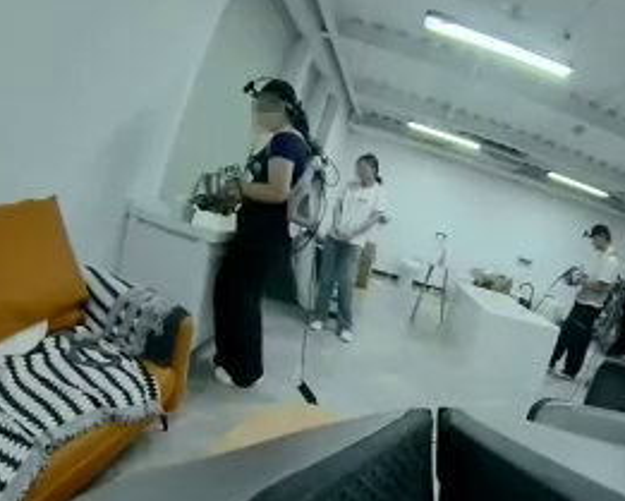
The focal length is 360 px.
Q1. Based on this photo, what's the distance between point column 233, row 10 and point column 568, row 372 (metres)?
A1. Close to 4.343 m.

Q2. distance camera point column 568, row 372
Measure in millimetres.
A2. Point column 568, row 372 sits about 2971 mm away.

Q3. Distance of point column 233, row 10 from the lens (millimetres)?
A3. Approximately 2334 mm.

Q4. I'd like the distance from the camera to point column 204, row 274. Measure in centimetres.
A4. It's about 186.5 cm away.

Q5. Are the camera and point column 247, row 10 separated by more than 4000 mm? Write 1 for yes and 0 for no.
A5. 0

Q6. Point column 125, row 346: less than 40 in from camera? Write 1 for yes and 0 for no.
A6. 0

